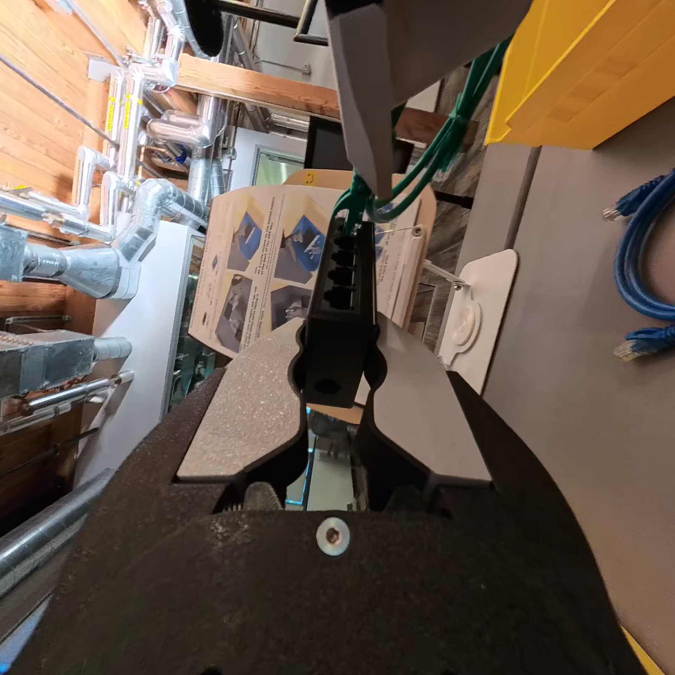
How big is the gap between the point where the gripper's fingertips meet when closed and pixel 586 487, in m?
0.24

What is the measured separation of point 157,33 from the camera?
2.32 metres

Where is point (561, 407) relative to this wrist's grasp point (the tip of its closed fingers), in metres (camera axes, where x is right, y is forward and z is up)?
(0.204, 0.113, -0.072)

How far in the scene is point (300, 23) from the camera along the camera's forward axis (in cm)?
69.1

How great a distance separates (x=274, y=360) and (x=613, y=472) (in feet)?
0.85

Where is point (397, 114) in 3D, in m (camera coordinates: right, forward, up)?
(0.022, 0.106, 0.083)

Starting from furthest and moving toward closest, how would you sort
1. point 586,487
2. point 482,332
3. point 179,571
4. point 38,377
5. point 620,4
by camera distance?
point 38,377 → point 482,332 → point 586,487 → point 620,4 → point 179,571

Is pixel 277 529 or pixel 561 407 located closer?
pixel 277 529

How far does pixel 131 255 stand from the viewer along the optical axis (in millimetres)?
2490

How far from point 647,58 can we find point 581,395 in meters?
0.24

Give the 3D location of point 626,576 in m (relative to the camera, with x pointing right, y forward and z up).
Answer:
(0.186, 0.182, -0.153)

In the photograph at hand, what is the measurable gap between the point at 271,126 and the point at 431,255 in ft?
10.65

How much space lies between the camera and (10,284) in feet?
7.34

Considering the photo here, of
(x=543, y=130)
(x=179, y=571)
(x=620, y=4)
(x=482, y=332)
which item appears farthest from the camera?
(x=482, y=332)

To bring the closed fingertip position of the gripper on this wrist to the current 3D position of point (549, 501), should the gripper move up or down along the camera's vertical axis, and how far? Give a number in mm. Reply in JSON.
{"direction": "down", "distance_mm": 43}

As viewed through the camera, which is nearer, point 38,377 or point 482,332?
point 482,332

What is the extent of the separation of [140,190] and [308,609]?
3.16 metres

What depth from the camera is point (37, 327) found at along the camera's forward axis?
97.39 inches

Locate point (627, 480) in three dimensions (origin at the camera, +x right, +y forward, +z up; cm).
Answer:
(19.8, 19.3, -9.7)

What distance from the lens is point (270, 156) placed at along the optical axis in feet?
12.93

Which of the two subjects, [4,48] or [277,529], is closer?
[277,529]

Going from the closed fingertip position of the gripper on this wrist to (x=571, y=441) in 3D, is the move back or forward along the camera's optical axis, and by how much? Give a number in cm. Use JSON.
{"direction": "forward", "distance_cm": 9.5}

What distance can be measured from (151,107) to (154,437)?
165.86 inches

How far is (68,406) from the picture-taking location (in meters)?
2.35

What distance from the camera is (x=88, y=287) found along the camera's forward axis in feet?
7.37

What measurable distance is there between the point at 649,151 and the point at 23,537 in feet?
11.36

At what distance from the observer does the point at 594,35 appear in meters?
0.18
